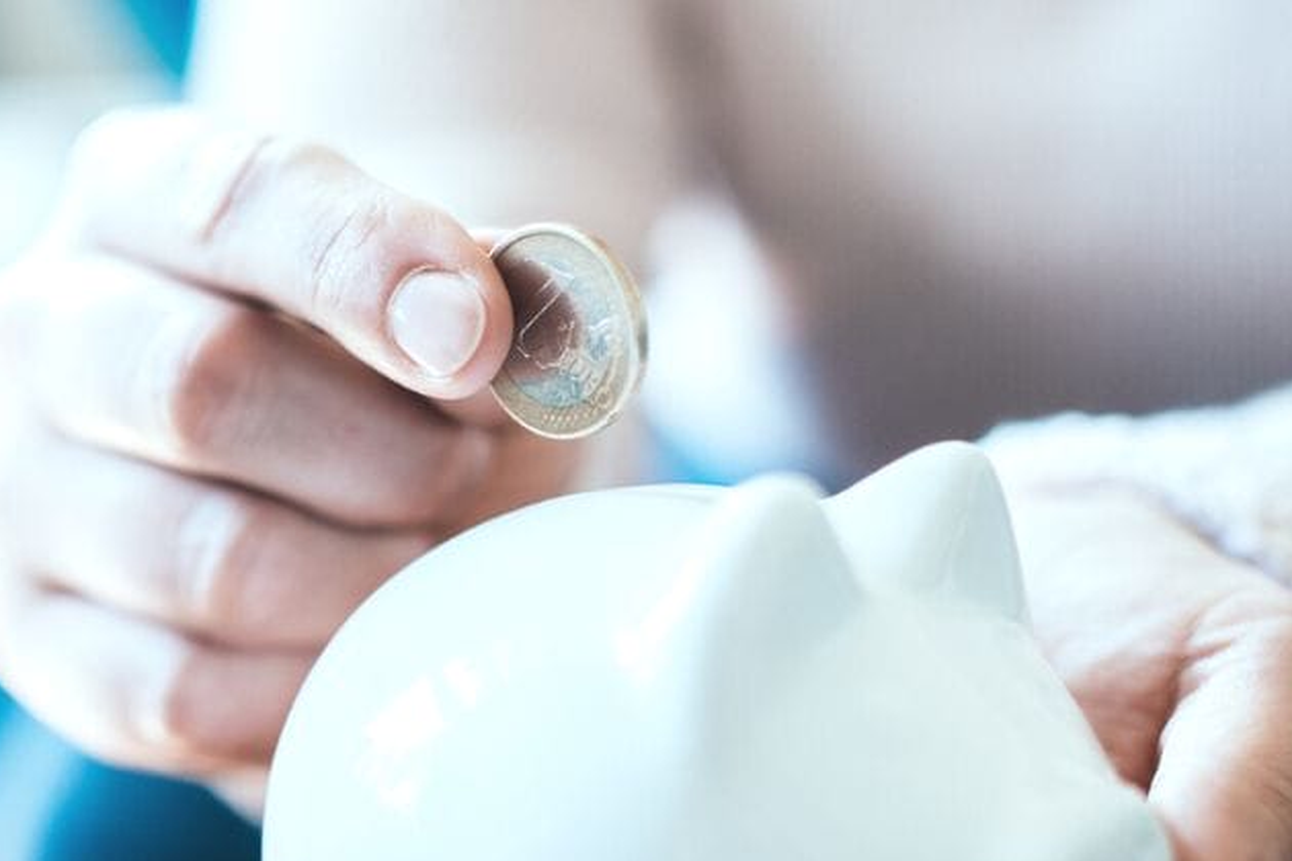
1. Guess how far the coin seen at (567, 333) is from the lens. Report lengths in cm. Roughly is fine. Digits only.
35
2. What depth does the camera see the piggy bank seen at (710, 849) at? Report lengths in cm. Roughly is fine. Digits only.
31
